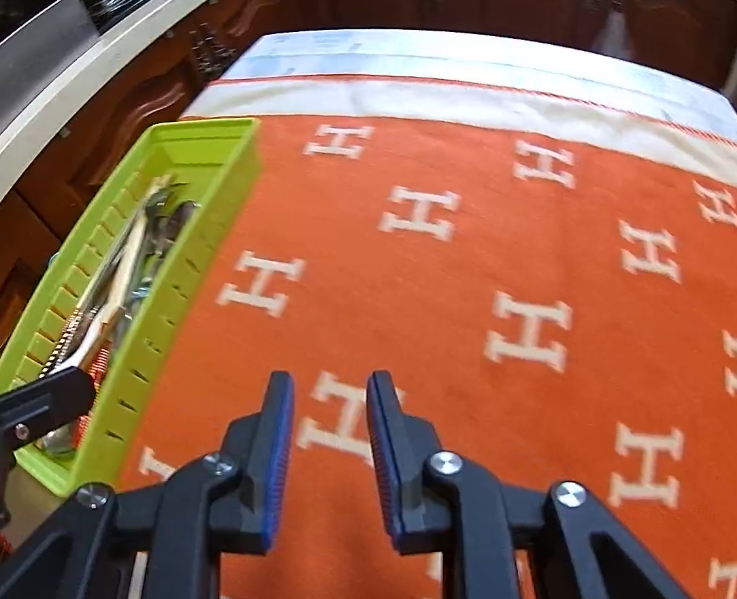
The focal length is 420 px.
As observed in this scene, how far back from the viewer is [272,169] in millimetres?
328

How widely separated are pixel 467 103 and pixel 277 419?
1.145 feet

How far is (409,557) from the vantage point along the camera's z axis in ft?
0.580

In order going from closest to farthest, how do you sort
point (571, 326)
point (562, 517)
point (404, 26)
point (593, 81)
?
point (562, 517)
point (571, 326)
point (593, 81)
point (404, 26)

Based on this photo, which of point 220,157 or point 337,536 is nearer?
point 337,536

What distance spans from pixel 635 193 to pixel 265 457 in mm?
327

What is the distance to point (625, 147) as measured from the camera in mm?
303

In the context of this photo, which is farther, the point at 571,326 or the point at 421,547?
the point at 571,326

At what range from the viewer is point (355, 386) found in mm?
228

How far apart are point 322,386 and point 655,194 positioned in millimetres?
296

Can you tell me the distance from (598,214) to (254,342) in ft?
0.841

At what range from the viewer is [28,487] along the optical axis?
0.655ft

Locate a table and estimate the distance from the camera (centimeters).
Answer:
(395,57), 41.5 centimeters

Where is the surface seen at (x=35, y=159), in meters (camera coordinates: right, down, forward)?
(-0.362, -0.150, 0.329)

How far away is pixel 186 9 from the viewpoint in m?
0.465

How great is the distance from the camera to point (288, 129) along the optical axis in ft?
1.163

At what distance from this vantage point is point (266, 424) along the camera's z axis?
90 mm

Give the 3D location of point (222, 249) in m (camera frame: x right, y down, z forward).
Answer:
(-0.106, -0.036, 0.289)
